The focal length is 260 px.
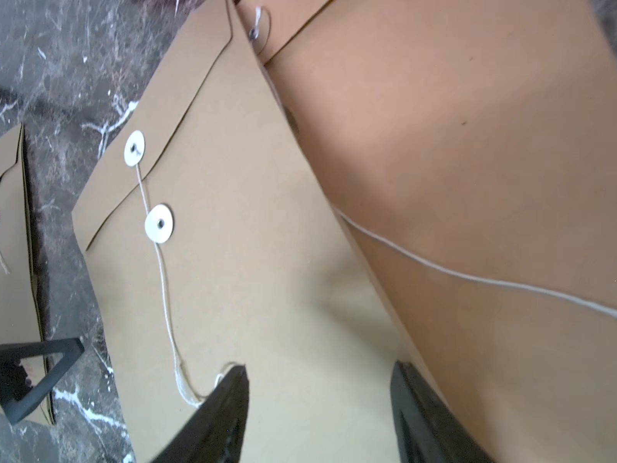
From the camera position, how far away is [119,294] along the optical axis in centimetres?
21.8

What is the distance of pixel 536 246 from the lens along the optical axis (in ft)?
0.28

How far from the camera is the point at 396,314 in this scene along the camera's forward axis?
0.11 metres

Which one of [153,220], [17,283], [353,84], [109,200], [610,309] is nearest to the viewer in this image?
[610,309]

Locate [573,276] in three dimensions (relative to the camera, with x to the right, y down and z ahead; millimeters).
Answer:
(88, 14, 81)

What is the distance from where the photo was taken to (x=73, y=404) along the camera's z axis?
0.925 ft

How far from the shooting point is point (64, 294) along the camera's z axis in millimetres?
288

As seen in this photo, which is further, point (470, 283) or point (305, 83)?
point (305, 83)

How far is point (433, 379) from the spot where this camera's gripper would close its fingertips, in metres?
0.05

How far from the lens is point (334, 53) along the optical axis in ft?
0.40

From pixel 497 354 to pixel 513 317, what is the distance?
0.01 m

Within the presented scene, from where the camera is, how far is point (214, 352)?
0.543 ft

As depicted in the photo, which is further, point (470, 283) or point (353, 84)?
point (353, 84)

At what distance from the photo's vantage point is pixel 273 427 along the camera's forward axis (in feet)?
0.47

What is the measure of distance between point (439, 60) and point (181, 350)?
0.21m

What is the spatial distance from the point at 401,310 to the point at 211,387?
0.430 ft

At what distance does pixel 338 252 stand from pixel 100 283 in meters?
0.23

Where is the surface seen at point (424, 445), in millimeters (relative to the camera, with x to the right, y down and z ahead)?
(32, 55, 70)

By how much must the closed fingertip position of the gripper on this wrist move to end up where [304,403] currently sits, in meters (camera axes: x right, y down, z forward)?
(-0.007, 0.032, 0.038)

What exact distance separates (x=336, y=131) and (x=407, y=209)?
0.157 feet

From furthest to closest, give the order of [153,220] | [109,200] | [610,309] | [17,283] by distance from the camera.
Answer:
1. [17,283]
2. [109,200]
3. [153,220]
4. [610,309]

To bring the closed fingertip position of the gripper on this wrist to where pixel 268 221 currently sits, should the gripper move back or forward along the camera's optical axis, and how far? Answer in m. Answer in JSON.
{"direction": "forward", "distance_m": 0.046}

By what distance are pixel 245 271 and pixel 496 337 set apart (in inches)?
4.79

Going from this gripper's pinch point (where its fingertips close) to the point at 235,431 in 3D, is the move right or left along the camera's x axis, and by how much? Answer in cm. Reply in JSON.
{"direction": "left", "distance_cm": 2.9}

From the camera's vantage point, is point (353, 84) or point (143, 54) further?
point (143, 54)

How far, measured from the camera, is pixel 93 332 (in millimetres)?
256

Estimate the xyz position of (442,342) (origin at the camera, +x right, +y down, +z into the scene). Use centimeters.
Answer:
(5.4, 4.2, 10.2)
